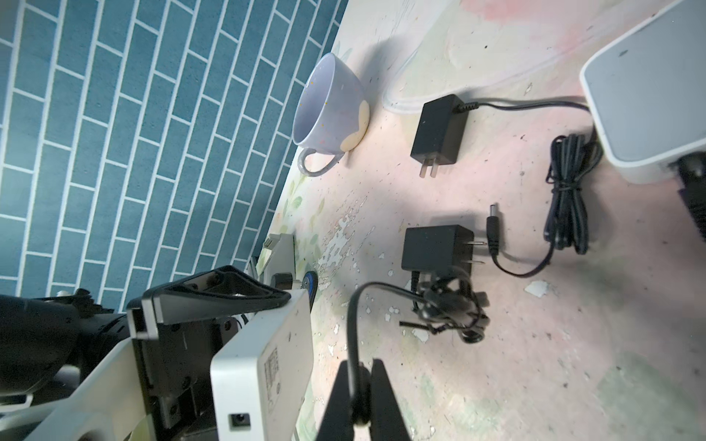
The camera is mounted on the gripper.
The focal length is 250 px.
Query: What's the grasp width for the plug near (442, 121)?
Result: ~40 mm
